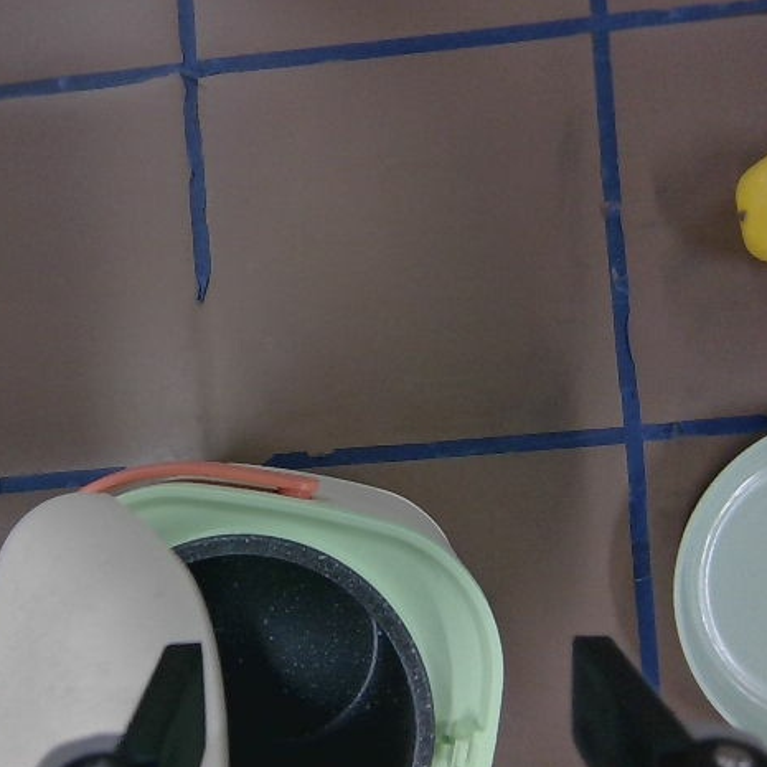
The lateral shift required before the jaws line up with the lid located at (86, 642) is nine centimetres to the left.
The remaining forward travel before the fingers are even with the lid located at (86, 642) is eight centimetres.
